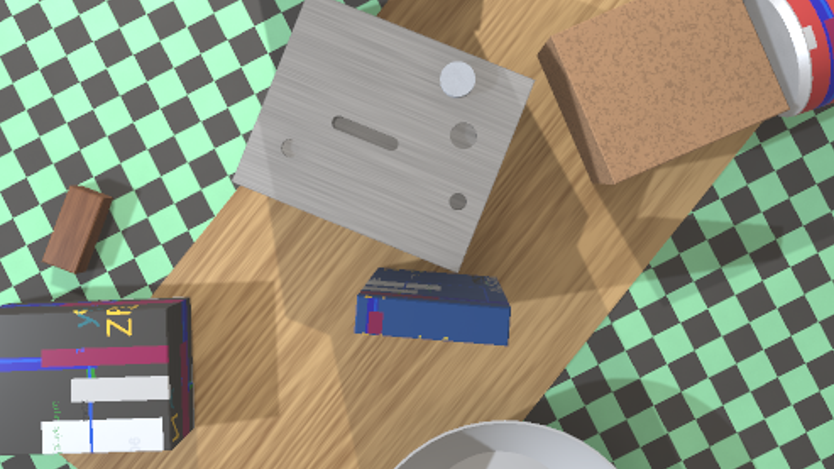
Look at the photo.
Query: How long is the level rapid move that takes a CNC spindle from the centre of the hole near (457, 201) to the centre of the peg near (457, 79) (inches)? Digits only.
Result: 2.7
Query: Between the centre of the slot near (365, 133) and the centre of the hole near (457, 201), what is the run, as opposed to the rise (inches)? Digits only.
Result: 2.6
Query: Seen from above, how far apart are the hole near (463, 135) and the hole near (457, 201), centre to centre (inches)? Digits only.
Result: 1.5
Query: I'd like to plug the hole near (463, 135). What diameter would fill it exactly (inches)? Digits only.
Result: 0.6
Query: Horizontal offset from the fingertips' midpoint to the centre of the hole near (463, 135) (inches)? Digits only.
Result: 3.5
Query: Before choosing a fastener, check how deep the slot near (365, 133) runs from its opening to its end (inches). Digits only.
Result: 0.4
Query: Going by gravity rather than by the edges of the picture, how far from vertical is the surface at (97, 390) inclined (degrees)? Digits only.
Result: 90
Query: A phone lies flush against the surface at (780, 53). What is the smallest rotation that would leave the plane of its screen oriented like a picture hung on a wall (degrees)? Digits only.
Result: 0
